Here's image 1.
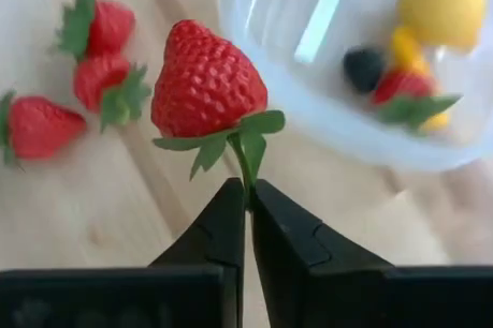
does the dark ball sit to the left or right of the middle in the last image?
right

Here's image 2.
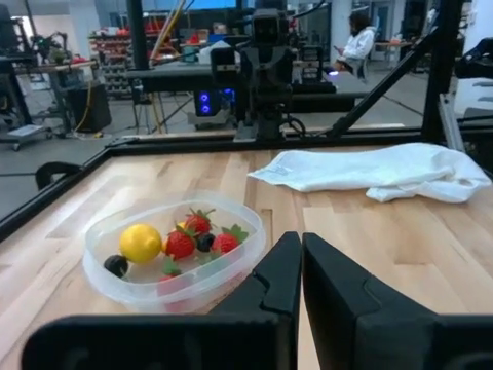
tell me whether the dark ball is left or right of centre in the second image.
left

